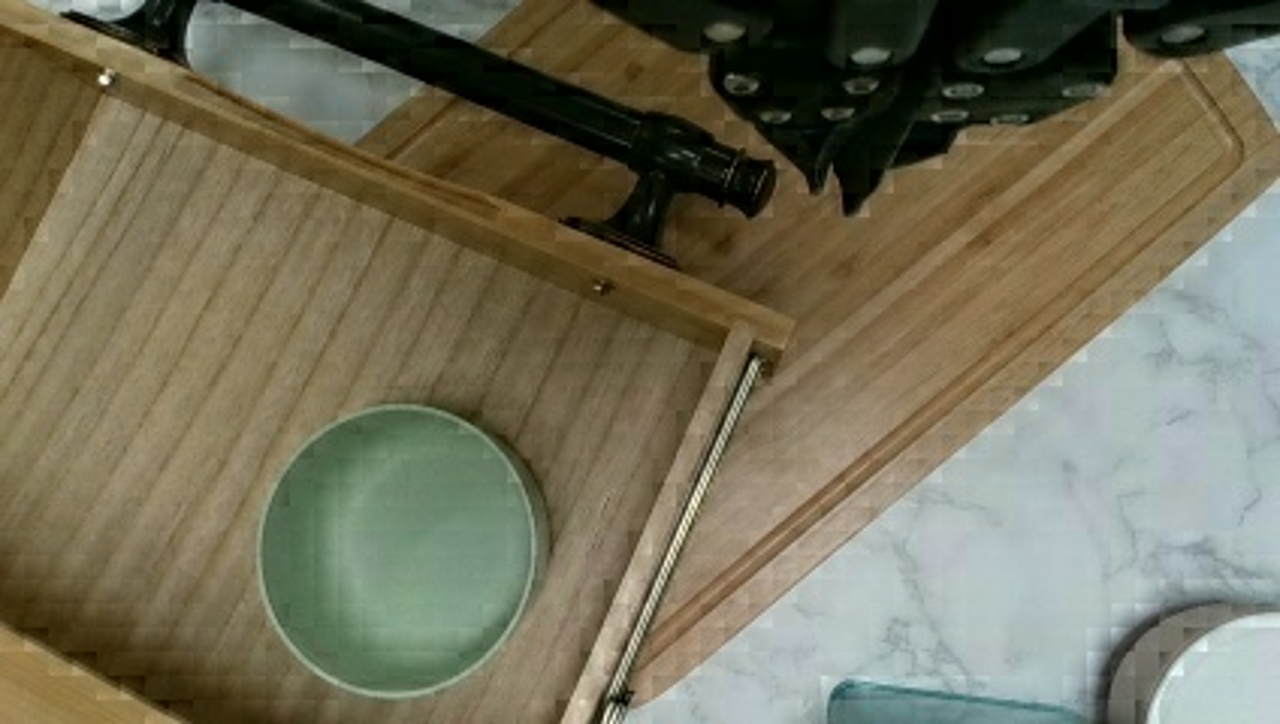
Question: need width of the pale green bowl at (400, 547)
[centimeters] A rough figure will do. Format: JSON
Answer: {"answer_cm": 12}

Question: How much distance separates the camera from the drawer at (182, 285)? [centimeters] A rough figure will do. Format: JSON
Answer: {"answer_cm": 44}

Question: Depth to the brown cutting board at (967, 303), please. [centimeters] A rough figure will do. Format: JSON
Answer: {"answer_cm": 43}

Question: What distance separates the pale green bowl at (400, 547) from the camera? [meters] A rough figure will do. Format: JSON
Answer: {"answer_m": 0.41}

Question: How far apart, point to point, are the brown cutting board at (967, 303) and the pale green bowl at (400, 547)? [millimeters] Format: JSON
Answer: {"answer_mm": 279}

